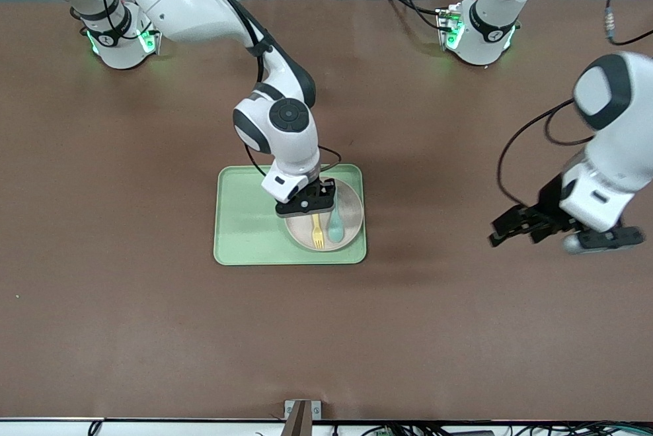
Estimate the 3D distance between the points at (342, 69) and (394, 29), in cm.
22.4
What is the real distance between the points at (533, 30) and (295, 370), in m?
1.21
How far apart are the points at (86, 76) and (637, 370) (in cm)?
161.3
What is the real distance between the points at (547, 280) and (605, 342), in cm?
17.5
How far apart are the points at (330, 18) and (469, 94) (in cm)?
47.8
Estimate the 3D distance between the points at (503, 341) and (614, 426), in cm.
27.3
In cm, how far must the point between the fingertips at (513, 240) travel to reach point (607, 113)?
28.2
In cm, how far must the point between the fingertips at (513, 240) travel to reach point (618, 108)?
29.4
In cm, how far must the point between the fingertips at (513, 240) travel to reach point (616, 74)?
31.9
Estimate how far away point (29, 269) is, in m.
1.09
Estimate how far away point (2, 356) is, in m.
1.02
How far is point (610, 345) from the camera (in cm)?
100.3
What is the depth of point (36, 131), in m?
1.24
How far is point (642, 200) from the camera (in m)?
1.13
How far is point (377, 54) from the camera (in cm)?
130.8
